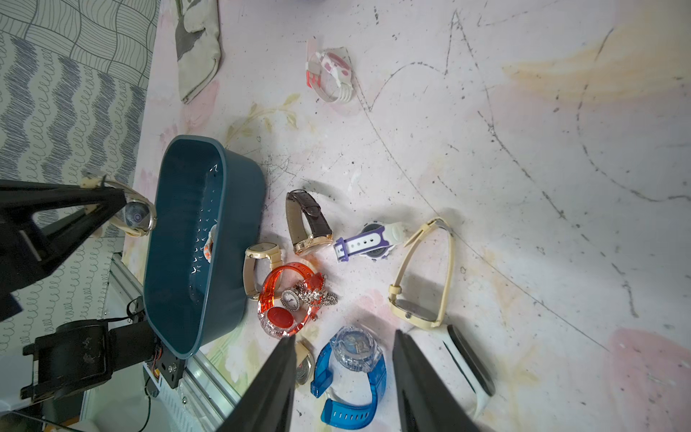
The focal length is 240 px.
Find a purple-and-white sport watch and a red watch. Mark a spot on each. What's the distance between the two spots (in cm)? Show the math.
Purple-and-white sport watch: pixel (380, 236), depth ≈ 19.2 cm
Red watch: pixel (281, 323), depth ≈ 25.2 cm
Gap in the image plane ≈ 12.9 cm
Depth gap = 25.2 - 19.2 = 6.0 cm
Straight-line distance = √(gap in the image plane² + depth gap²) = √(12.9² + 6.0²) = 14.2 cm
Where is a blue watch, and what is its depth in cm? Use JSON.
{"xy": [353, 345], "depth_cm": 20.6}
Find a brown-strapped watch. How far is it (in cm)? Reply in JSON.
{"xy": [301, 203], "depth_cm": 24.2}
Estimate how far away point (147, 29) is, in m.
0.572
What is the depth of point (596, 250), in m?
0.150
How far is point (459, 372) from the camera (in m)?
0.187
